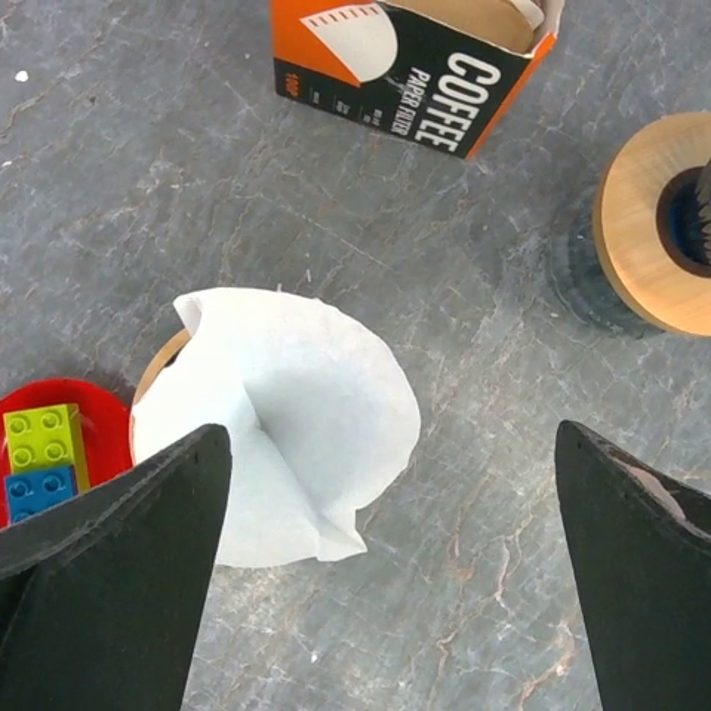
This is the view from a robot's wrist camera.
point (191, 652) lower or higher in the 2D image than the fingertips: Lower
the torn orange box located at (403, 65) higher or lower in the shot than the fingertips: Higher
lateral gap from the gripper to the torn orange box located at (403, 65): Right by 0.6 centimeters
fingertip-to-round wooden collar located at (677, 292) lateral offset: Right by 14.7 centimeters
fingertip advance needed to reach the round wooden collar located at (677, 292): 15.4 centimeters
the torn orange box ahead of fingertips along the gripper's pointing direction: 25.2 centimeters
